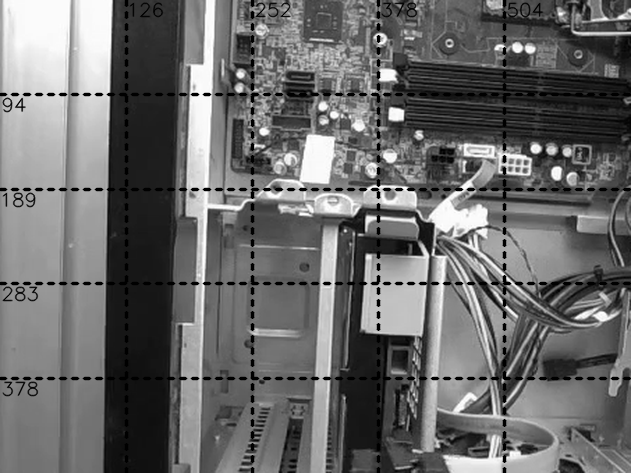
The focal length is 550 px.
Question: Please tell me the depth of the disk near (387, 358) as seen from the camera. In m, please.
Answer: 0.181 metres

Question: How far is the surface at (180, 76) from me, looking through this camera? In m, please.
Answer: 0.160 metres

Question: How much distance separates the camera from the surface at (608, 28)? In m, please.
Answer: 0.301 metres

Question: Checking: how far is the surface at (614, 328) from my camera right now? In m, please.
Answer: 0.322 metres

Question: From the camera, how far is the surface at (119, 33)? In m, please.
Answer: 0.158 metres

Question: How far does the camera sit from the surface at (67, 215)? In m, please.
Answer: 0.340 metres

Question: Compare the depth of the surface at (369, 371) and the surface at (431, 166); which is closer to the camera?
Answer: The surface at (369, 371)

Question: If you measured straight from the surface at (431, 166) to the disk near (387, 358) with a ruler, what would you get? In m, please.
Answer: 0.157 metres

